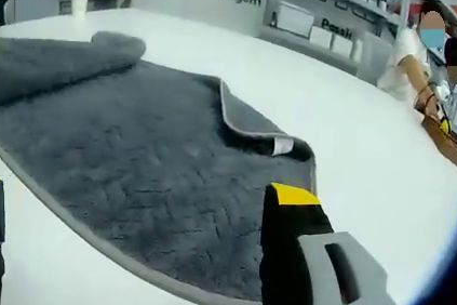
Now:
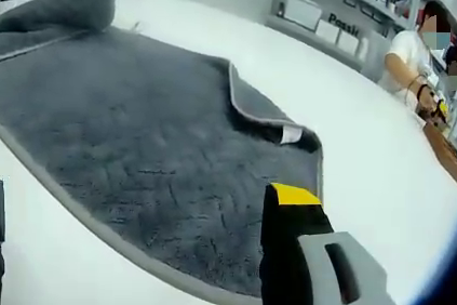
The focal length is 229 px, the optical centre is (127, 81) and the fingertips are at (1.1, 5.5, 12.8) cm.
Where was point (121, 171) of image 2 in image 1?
[119, 191]
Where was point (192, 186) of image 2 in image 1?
[187, 202]
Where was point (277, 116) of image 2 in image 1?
[268, 129]
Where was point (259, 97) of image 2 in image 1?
[251, 112]
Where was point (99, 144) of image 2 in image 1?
[98, 166]
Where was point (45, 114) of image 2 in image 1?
[46, 139]
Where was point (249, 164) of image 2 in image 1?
[241, 178]
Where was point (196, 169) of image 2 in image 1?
[190, 186]
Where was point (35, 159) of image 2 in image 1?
[38, 183]
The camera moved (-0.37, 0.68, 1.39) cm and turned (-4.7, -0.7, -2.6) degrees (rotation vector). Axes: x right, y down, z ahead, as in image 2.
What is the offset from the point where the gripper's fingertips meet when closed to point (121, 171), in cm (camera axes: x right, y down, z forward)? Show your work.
Match in image 1: (119, 191)
Lens distortion: too large to triangulate
Depth: about 17.4 cm
Right of the camera: about -0.5 cm
Down from the camera: about 7.2 cm
Offset = (right, down, depth) - fingertips = (-0.5, 7.2, 17.4) - (1.1, 5.5, 12.8) = (-1.6, 1.7, 4.6) cm
Would closing now pinch that exact spot? no
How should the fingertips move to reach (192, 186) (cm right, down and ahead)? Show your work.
Match in image 1: (187, 202)
Lens distortion: too large to triangulate
Depth: about 16.6 cm
Right of the camera: about 5.3 cm
Down from the camera: about 8.5 cm
Offset = (right, down, depth) - fingertips = (5.3, 8.5, 16.6) - (1.1, 5.5, 12.8) = (4.2, 3.0, 3.8) cm
Would closing now pinch that exact spot? no
